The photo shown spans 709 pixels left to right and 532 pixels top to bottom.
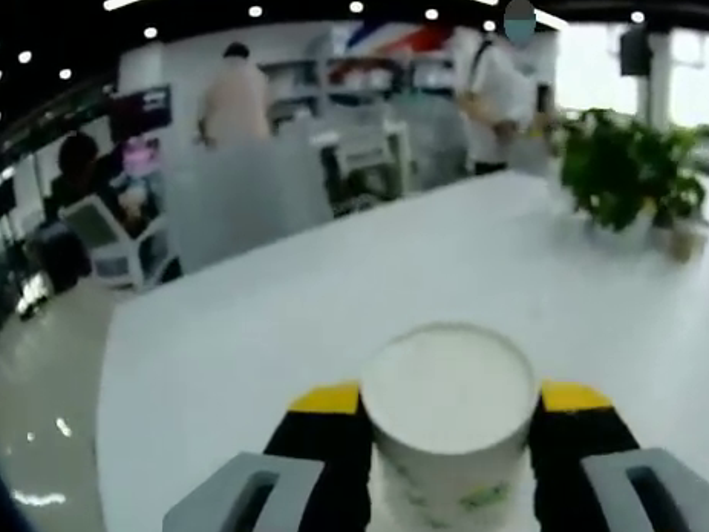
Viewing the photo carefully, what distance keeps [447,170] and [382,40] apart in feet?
13.277

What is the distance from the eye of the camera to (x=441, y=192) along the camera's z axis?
1.019 meters

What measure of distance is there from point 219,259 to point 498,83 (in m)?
1.257

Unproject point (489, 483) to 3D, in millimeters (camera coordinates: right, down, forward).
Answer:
(37, 70, 80)

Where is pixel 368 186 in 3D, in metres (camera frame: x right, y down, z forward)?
(0.121, -0.768, 3.119)

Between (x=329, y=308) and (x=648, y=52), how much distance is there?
208.7cm

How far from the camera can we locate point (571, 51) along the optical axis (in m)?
3.932

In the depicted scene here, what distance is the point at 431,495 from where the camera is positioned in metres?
0.087

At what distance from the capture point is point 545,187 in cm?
95.4

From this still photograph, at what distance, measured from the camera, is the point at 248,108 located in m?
1.839

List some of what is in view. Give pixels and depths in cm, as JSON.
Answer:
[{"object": "white table", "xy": [379, 295], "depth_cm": 56.8}, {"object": "white paper cup", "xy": [449, 417], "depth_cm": 8.0}]

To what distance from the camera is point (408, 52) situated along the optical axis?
15.639 feet

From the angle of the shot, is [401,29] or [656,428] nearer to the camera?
[656,428]

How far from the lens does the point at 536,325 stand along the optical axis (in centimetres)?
42.2

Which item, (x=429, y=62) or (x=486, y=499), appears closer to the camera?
(x=486, y=499)

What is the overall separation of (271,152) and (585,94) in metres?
5.900

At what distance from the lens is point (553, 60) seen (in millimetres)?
4343

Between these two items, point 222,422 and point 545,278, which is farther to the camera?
point 545,278
